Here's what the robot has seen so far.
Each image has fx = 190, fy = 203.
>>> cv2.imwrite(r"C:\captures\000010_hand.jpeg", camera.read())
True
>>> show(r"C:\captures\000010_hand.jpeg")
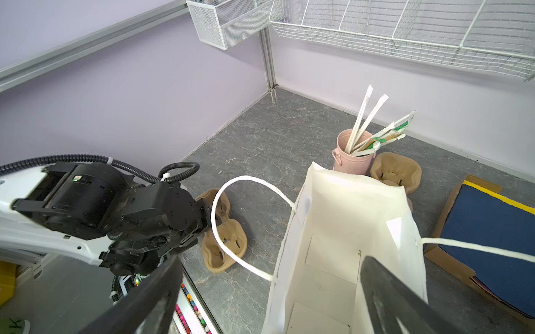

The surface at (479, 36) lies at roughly 15.9 inches from the camera.
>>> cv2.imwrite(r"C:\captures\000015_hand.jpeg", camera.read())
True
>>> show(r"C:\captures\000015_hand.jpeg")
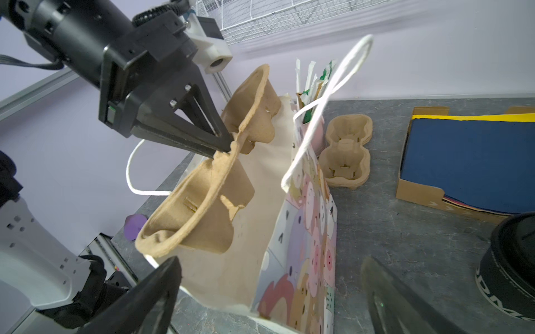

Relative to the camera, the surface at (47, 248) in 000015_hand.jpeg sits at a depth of 11.2 inches.
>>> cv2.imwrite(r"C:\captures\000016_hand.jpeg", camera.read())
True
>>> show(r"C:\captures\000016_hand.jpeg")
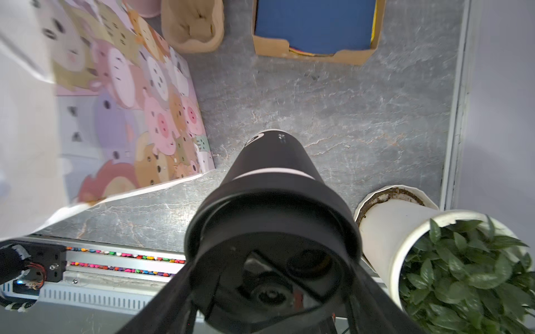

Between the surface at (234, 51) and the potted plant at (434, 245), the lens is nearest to the potted plant at (434, 245).
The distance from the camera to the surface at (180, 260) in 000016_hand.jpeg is 15.5 inches.
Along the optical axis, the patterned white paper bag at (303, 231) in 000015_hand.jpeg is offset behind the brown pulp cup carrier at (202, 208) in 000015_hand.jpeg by 2.4 inches.
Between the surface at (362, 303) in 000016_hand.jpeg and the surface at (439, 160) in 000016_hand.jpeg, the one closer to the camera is the surface at (362, 303) in 000016_hand.jpeg.
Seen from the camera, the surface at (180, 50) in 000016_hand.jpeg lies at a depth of 12.8 inches.
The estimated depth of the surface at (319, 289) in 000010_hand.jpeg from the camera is 15.7 inches.
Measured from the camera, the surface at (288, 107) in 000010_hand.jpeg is 31.5 inches away.
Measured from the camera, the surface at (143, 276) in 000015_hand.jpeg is 18.6 inches away.
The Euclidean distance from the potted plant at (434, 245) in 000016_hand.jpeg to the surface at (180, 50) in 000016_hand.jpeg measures 18.2 inches.
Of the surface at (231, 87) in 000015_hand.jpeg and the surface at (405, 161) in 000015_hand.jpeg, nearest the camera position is the surface at (405, 161) in 000015_hand.jpeg.
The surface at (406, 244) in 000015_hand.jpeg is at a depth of 12.5 inches.
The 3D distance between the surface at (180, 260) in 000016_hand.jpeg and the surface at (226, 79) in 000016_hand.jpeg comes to 14.2 inches.
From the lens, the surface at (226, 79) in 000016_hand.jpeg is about 14.5 inches away.
